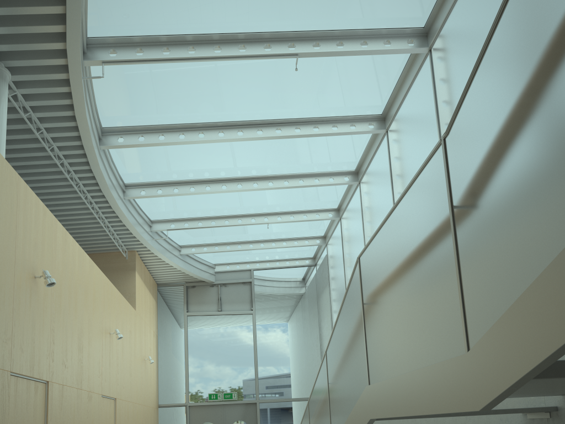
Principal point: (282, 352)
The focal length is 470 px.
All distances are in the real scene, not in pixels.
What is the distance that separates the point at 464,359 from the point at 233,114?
20.8 ft

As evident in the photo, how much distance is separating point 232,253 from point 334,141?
5651 millimetres

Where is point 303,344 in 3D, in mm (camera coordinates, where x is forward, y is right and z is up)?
(13836, 627, 241)

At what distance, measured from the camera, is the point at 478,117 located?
1.84 meters

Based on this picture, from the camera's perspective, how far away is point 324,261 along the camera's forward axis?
12836mm

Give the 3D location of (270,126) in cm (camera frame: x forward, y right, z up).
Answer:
(735, -19, 354)

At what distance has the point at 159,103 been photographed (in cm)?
656

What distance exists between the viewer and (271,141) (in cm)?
784

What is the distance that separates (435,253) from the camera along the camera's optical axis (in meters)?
2.27

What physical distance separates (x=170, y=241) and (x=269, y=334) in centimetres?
393

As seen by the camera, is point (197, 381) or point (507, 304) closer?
point (507, 304)

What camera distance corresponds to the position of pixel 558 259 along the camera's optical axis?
1.40 m

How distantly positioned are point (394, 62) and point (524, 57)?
5.64m

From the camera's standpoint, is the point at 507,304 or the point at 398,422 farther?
the point at 398,422

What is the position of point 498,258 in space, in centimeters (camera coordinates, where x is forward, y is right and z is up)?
(174, 80, 35)

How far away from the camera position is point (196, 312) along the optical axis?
1364 centimetres

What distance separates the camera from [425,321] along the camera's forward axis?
95.3 inches

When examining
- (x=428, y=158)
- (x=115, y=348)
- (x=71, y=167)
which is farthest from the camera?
(x=115, y=348)

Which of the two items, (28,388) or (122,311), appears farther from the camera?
(122,311)

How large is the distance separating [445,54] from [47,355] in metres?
5.81

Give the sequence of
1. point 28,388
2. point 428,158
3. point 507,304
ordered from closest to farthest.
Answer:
point 507,304
point 428,158
point 28,388

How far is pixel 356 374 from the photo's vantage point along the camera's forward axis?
3835mm

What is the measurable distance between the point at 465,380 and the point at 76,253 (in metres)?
6.13
